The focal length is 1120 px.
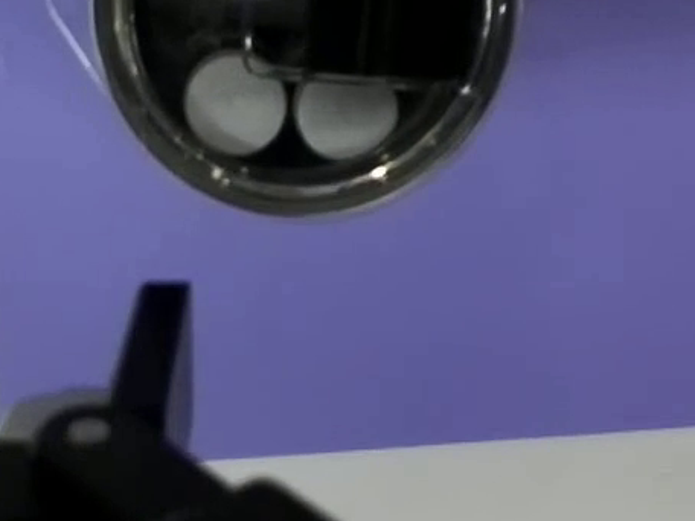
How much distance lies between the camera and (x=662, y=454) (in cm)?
38.6

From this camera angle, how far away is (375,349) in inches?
13.95

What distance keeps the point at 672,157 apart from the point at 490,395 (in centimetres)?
9.4

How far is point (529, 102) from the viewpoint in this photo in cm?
33.5

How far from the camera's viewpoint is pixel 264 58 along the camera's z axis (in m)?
0.224

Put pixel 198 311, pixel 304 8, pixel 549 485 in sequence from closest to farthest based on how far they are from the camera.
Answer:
1. pixel 304 8
2. pixel 198 311
3. pixel 549 485

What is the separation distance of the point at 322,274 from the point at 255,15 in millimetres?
131

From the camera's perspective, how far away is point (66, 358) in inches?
13.29

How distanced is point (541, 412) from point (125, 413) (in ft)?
0.879

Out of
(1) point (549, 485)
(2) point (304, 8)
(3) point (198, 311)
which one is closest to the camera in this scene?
(2) point (304, 8)

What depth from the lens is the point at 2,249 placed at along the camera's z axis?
0.323m

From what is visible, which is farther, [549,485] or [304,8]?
[549,485]

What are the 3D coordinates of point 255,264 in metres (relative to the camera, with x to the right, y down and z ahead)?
(-0.028, 0.001, 0.338)

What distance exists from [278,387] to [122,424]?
237 mm

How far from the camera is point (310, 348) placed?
0.350 metres

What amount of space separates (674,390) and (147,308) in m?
0.269

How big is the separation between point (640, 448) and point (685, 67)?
0.129 m

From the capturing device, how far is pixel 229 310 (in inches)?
13.43

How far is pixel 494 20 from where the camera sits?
8.83 inches

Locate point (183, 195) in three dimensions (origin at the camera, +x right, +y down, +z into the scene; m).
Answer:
(-0.049, -0.019, 0.327)

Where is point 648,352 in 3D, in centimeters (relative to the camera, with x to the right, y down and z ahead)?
(9.7, 3.0, 37.1)

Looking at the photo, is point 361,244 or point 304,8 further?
point 361,244

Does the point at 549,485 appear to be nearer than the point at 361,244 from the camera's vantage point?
No
